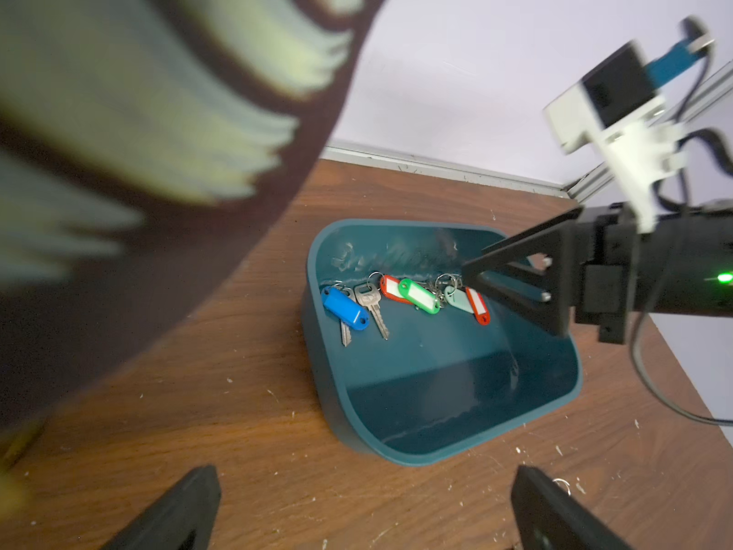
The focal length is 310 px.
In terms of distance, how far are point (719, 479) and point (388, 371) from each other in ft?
1.76

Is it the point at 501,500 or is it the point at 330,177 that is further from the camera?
the point at 330,177

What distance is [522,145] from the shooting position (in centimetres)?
52.8

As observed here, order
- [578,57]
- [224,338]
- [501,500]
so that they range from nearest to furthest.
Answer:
[224,338]
[501,500]
[578,57]

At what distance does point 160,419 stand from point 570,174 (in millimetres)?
754

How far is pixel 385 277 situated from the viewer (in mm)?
305

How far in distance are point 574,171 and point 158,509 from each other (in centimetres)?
76.7

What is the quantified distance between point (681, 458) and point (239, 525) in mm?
560

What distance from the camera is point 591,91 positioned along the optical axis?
18.3cm

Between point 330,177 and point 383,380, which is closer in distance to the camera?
point 383,380

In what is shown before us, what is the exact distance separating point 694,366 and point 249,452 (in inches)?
28.32

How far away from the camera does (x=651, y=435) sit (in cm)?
40.3

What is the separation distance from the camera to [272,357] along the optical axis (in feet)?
0.75

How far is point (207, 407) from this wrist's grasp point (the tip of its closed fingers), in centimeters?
14.7

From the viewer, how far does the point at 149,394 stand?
184mm

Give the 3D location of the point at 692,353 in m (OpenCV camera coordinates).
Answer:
(0.557, 0.125, 0.532)

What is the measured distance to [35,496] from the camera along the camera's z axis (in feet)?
0.47

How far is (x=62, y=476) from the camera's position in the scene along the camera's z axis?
0.15 meters

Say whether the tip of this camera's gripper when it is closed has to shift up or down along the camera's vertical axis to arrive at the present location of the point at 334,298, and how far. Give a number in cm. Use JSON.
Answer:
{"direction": "up", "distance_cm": 3.6}

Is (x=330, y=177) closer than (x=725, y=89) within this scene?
Yes

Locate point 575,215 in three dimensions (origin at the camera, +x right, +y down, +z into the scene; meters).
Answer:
(0.147, -0.038, 0.224)

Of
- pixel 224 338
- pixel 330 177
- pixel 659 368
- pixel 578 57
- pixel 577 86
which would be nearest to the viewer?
pixel 577 86

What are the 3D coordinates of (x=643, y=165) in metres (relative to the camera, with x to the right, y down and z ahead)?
(0.156, -0.057, 0.182)

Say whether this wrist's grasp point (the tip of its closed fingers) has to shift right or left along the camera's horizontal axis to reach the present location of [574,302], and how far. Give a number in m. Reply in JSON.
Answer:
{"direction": "right", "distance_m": 0.127}

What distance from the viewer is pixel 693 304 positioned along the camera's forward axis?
17.1cm

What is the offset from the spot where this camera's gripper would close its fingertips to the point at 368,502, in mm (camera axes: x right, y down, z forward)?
(3, 94, 117)

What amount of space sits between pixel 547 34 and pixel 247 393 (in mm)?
475
